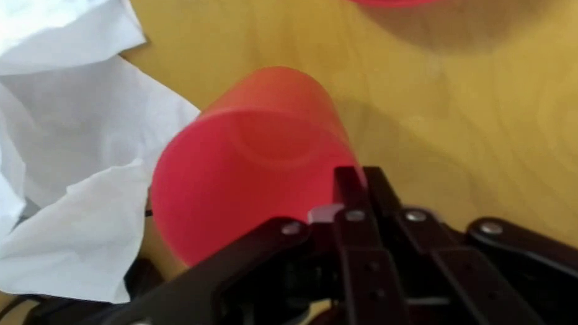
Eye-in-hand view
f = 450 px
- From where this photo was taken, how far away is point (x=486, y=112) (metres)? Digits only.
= 0.273
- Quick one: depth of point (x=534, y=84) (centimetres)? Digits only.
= 26.5
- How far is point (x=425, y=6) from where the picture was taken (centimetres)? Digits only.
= 24.8
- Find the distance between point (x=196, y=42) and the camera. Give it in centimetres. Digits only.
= 25.8
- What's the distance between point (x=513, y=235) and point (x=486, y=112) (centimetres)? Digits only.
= 17.1
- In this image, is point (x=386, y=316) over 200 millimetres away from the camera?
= nope
